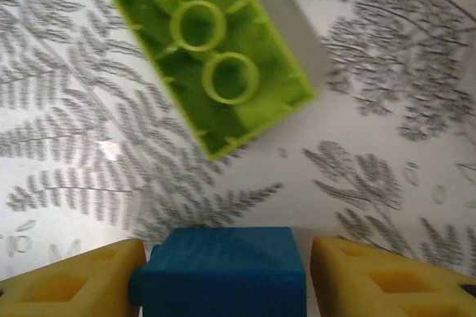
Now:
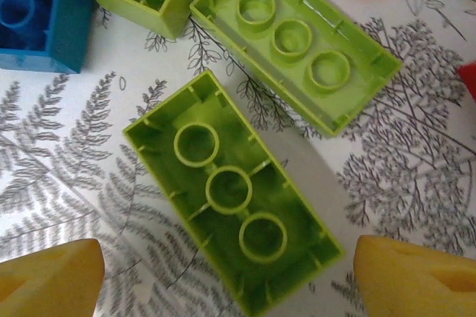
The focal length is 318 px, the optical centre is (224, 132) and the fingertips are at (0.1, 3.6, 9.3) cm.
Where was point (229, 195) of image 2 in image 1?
[202, 38]
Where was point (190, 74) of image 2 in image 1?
out of view
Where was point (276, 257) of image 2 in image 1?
[242, 97]
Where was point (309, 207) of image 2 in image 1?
[285, 48]
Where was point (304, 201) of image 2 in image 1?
[280, 42]
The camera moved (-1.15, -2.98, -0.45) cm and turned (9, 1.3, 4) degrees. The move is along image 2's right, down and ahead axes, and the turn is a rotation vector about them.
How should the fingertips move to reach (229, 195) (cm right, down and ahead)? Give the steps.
Match in image 1: (202, 38)
Lens distortion: small
Corrected for the turn = (202, 38) rotated by (-9, -1.3, -4) degrees = (191, 92)
Shift in y = 92 - 195 = -103 px
Pixels from centre = 92 - 132 = -40 px
Depth = (focal length * move down - pixels from centre * move ahead) / shift = (318 * (-2.98) - (-40) * (-0.45)) / (-103) = (-947.64 - 18) / (-103) = -965.64 / (-103) = 9.4 cm
Right of the camera = (x - centre x) * depth / focal length = (229 - 224) * 9.4 / 318 = 0.1 cm
Down from the camera = (y - centre y) * depth / focal length = (195 - 132) * 9.4 / 318 = 1.9 cm
From the fingertips = (right, down, depth) - fingertips = (0.1, 1.9, 9.4) - (0.1, 3.6, 9.3) = (0.0, -1.7, 0.1) cm
Between the fingers? maybe
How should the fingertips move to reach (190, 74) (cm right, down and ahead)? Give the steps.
Match in image 1: out of view, so can't triangulate
Estimated depth ≈ 11.7 cm
Right of the camera = (x - centre x) * depth / focal length = (190 - 224) * 11.7 / 318 = -1.3 cm
Down from the camera = (y - centre y) * depth / focal length = (74 - 132) * 11.7 / 318 = -2.1 cm
From the fingertips = (right, down, depth) - fingertips = (-1.3, -2.1, 11.7) - (0.1, 3.6, 9.3) = (-1.4, -5.7, 2.4) cm
Between the fingers? no
